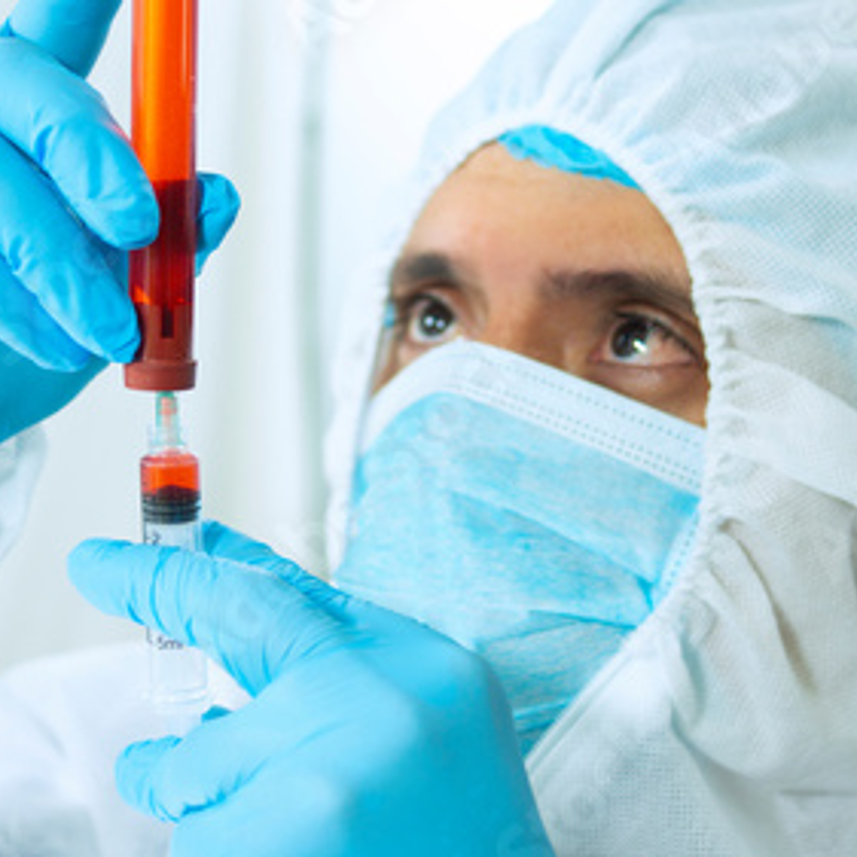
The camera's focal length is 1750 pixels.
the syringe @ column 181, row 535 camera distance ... 567 mm.
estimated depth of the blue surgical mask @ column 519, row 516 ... 671 mm.
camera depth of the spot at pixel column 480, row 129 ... 748 mm.
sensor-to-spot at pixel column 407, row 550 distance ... 673 mm.
